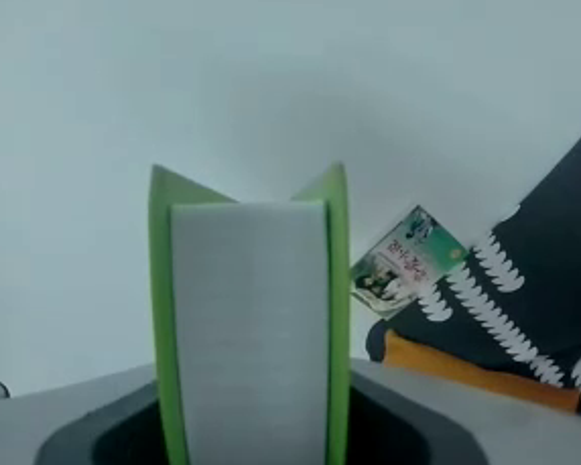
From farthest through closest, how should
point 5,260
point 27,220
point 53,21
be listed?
point 5,260 > point 27,220 > point 53,21

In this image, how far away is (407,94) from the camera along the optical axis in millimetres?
447

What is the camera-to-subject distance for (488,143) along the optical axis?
45.1 centimetres

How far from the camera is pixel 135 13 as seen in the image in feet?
1.472

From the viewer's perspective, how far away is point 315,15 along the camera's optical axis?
16.45 inches

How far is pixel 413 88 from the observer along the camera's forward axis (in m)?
0.441

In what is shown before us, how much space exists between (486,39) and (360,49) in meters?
0.203

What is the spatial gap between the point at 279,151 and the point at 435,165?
0.877 ft

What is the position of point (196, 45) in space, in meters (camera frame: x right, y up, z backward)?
(-0.162, 0.328, -0.464)

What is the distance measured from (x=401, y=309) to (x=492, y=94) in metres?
0.420

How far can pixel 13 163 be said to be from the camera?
25.35 inches

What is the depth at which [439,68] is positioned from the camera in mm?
421

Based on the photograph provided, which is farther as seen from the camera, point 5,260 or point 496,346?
point 5,260

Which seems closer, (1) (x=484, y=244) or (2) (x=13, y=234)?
(1) (x=484, y=244)

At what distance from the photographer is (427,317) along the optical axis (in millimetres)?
544

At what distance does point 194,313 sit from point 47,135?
2.641 ft

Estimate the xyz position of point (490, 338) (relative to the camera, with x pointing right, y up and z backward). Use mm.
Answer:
(354, -188, -485)
